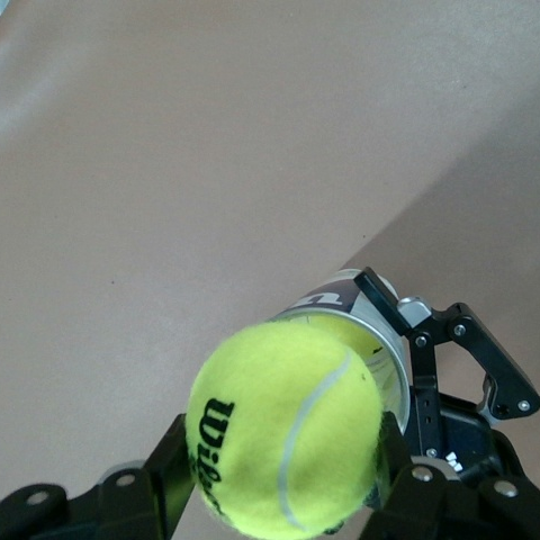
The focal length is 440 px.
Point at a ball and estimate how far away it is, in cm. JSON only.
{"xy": [285, 428], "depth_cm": 11.8}
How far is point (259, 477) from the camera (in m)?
0.117
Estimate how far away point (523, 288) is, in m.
0.358
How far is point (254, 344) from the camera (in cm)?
13.4
